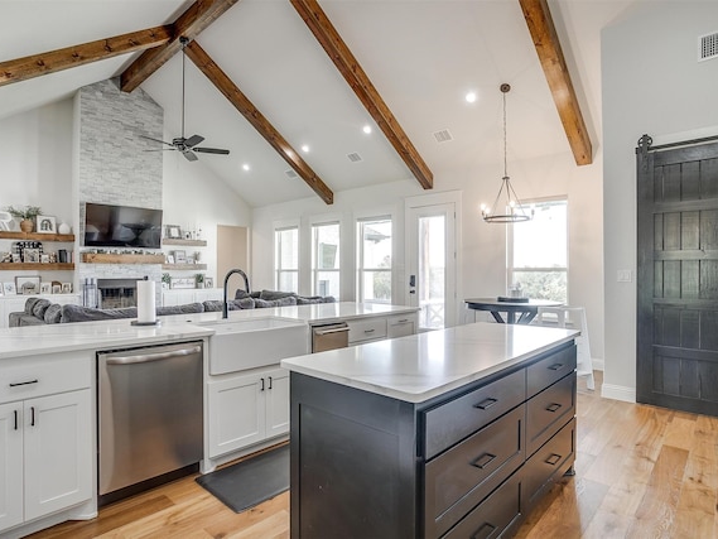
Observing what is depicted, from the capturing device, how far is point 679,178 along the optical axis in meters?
3.78

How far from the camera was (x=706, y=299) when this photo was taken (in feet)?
12.0

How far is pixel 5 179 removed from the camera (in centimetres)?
663

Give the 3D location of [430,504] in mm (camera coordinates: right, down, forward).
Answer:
(229, 753, 1355)

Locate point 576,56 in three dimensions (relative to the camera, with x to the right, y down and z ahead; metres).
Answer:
(2.33, -2.30, 4.61)

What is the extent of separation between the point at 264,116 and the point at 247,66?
1025 millimetres

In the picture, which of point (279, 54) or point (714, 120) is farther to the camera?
point (279, 54)

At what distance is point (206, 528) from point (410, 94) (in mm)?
5303

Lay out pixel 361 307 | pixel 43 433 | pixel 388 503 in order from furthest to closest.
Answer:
pixel 361 307, pixel 43 433, pixel 388 503

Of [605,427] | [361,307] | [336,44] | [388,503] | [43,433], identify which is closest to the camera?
[388,503]

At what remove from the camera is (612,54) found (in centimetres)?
414

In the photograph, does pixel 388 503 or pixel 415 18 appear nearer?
pixel 388 503

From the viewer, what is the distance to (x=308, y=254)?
9006mm

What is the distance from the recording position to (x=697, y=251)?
3687mm

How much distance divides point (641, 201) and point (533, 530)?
127 inches

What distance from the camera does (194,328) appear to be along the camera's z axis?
8.54 ft

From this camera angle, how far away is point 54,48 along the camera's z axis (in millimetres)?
4570

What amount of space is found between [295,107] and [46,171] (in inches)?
178

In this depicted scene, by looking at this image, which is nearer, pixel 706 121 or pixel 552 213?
pixel 706 121

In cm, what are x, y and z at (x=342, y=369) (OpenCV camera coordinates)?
(-6, 37, 157)

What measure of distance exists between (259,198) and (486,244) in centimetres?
565

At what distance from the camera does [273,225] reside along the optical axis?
975 centimetres

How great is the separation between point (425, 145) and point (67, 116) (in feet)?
20.9
